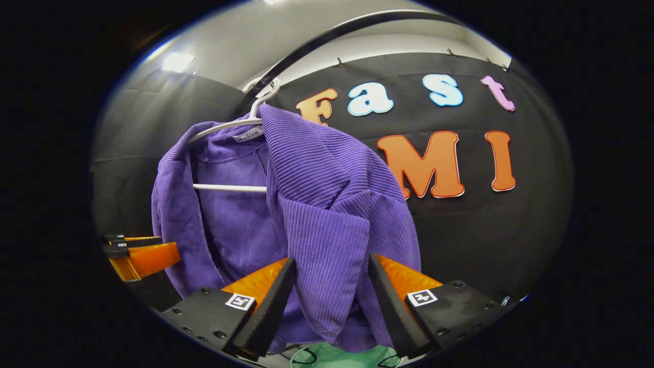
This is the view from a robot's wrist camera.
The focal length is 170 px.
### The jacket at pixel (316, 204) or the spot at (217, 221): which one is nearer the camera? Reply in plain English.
Between the jacket at pixel (316, 204) and the spot at (217, 221), the lens is nearest to the jacket at pixel (316, 204).

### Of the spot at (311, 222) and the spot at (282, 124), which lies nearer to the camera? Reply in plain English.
Of the two, the spot at (311, 222) and the spot at (282, 124), the one nearest the camera is the spot at (311, 222).

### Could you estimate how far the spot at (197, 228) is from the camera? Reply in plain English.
From the lens, the spot at (197, 228) is about 16.7 cm away.

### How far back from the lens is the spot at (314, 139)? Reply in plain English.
The spot at (314, 139) lies at roughly 16.8 cm from the camera.

